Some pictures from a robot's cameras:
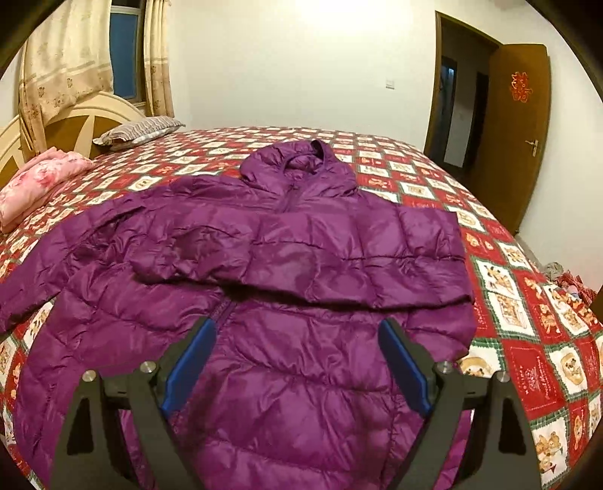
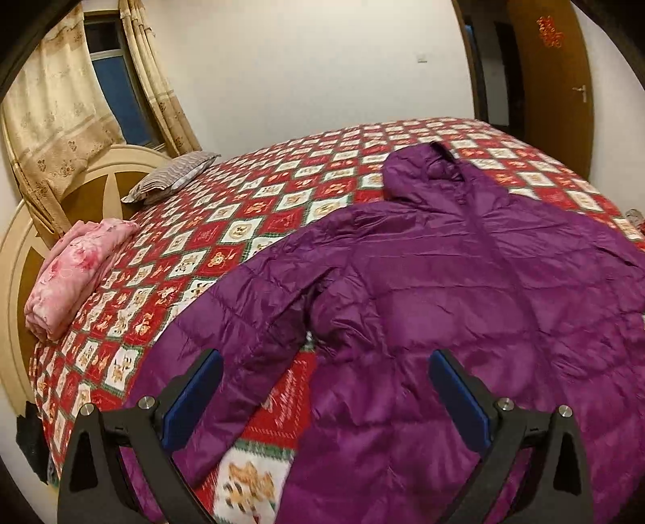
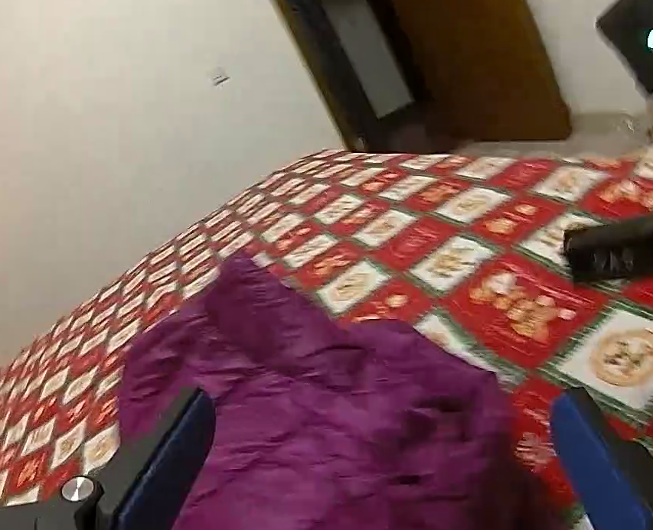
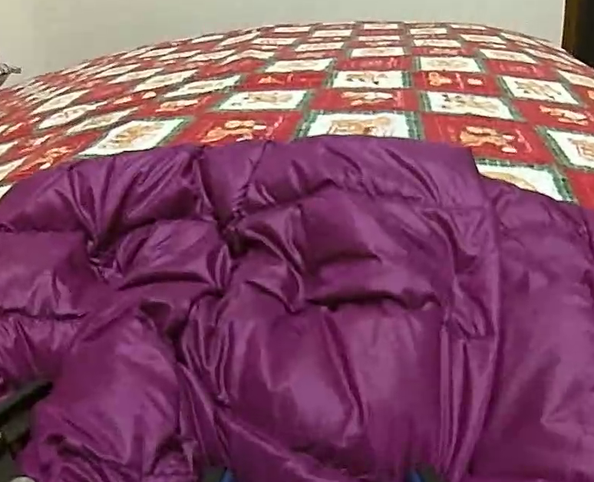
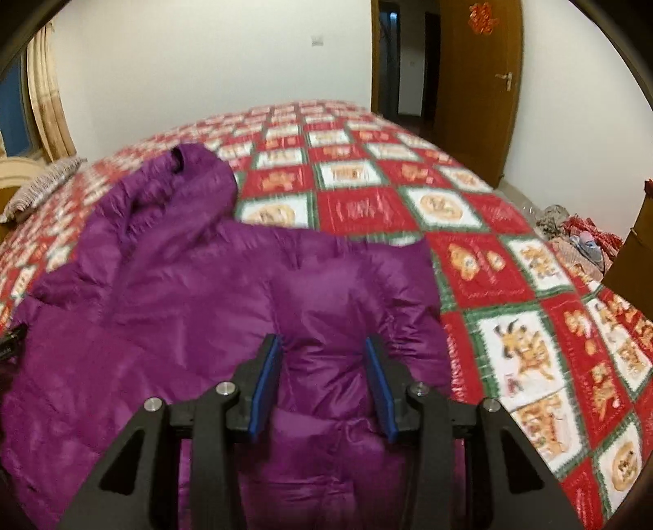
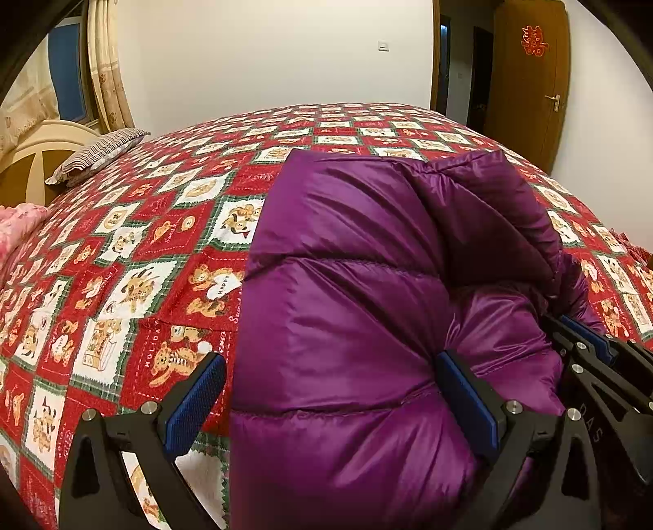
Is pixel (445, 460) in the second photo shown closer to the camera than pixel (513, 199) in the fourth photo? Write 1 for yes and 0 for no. 1
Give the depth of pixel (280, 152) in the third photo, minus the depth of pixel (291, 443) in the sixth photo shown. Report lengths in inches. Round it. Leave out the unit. 92
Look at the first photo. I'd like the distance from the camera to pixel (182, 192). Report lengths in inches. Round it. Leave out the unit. 14
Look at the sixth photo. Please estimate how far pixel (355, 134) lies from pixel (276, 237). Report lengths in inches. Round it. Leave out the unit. 19
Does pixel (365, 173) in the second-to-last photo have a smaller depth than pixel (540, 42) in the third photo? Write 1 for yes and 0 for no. 1
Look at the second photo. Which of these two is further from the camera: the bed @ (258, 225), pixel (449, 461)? bed @ (258, 225)
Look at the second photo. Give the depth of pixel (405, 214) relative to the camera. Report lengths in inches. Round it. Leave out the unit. 13
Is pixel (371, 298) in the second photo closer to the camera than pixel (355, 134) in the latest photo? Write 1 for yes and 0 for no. 1
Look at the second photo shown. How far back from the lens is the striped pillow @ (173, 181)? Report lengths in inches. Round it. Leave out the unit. 42
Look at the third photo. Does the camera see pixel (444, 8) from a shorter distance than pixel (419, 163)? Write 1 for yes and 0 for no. 0
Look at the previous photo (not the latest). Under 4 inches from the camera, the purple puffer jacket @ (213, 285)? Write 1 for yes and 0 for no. 0
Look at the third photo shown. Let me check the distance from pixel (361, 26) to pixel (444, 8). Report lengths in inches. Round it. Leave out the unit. 70
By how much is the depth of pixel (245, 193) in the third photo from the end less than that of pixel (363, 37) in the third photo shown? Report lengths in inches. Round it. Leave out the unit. 149
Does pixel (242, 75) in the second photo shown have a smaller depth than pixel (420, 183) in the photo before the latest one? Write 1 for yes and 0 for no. 0
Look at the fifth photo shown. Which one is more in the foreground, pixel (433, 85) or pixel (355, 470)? pixel (355, 470)
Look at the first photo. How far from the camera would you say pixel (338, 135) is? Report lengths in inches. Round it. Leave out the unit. 40
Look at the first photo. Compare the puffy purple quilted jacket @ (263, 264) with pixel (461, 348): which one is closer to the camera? pixel (461, 348)
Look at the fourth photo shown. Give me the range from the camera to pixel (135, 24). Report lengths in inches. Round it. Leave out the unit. 74
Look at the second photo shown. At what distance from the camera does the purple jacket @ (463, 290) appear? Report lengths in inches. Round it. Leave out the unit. 8
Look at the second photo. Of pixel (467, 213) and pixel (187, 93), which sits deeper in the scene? pixel (187, 93)
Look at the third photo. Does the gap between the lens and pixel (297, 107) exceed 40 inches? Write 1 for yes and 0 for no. 1
